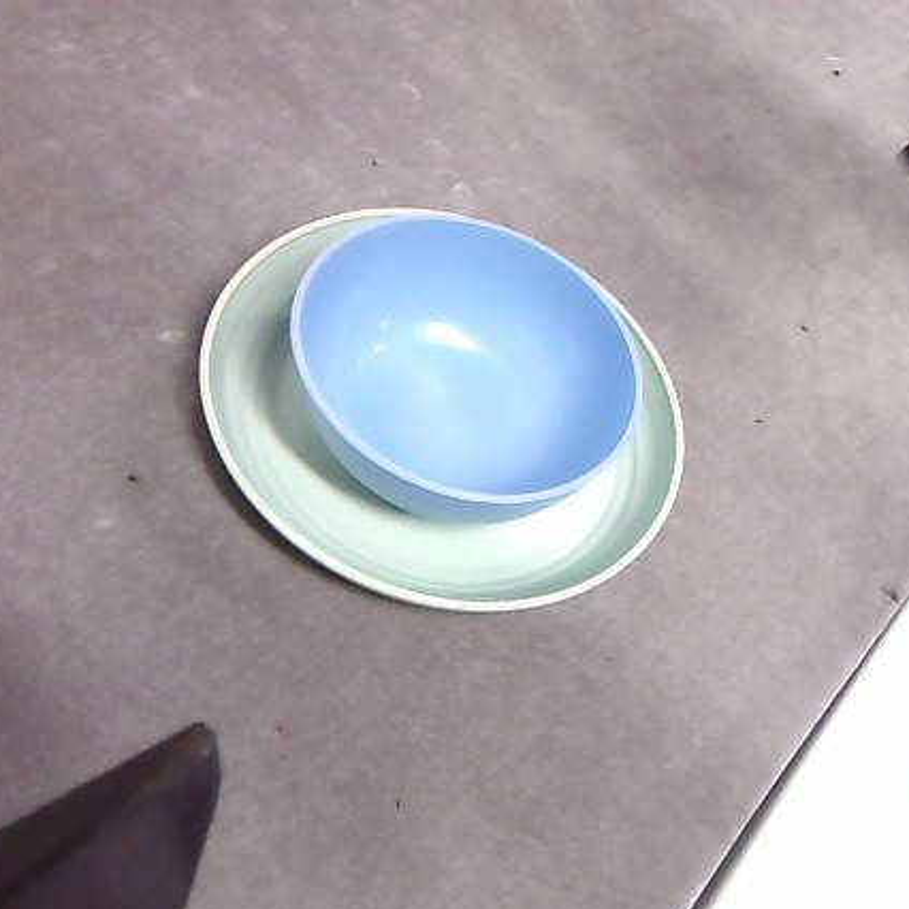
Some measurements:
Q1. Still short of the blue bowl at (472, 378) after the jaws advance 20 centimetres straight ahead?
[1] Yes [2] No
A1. [1] Yes

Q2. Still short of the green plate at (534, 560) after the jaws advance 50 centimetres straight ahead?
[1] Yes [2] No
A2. [2] No

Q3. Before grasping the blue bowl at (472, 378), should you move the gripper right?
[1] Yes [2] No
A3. [2] No

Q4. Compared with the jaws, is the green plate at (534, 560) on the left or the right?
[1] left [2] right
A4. [1] left

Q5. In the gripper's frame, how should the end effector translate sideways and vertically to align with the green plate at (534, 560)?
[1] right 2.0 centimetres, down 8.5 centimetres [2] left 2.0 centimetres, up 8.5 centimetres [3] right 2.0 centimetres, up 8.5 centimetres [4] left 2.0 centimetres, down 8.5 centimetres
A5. [4] left 2.0 centimetres, down 8.5 centimetres

